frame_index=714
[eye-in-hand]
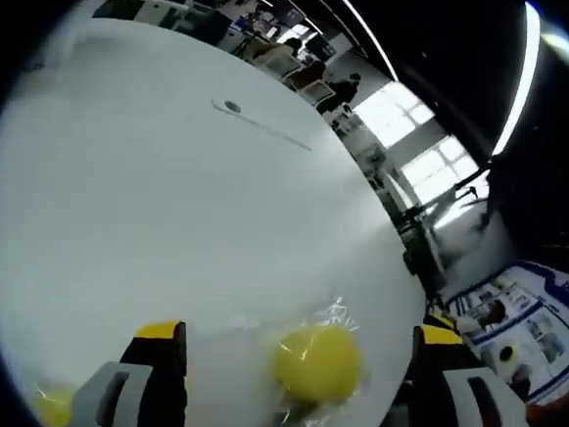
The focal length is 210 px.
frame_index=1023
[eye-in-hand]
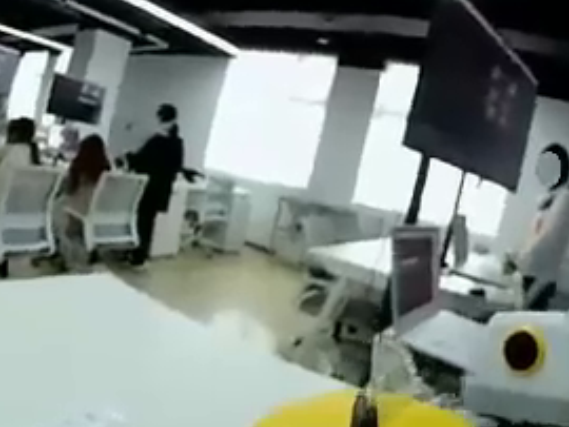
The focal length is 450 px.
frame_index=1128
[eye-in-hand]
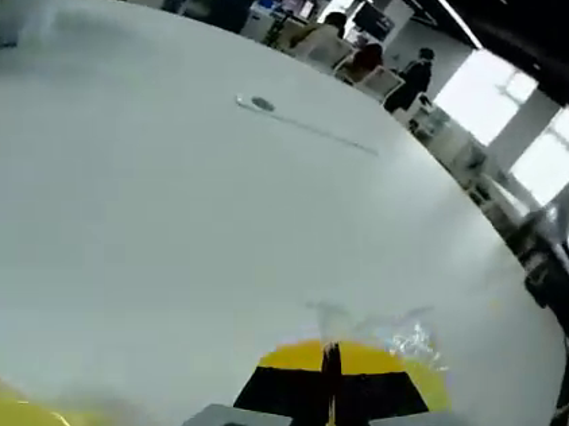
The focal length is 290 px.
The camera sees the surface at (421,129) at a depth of four hundred five centimetres.
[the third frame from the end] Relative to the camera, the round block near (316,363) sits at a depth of thirteen centimetres.
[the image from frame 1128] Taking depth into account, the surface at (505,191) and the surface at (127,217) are two hundred forty-five centimetres apart.
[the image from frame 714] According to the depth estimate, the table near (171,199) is seventeen centimetres from the camera.
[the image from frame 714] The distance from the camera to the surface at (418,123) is three hundred ninety centimetres.
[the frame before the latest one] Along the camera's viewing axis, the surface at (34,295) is ninety-seven centimetres out.
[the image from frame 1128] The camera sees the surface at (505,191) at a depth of one hundred seventy-seven centimetres.
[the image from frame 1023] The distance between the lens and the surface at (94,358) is seventy-eight centimetres.
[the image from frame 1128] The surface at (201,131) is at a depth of twenty-nine centimetres.
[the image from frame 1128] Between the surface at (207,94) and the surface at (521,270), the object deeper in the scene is the surface at (521,270).
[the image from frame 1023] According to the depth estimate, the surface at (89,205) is two hundred seventy-eight centimetres from the camera.
